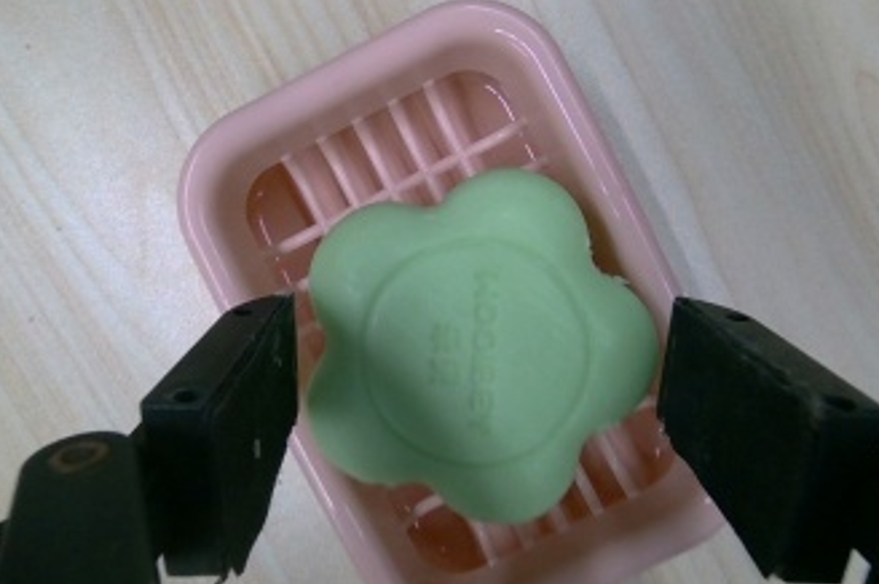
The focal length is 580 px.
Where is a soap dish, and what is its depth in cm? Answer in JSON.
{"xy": [446, 103], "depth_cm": 12.9}
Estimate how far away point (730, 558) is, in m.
0.151
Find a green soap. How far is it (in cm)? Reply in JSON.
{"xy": [491, 349], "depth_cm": 9.9}
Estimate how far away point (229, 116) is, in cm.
11.8
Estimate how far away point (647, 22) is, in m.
0.143
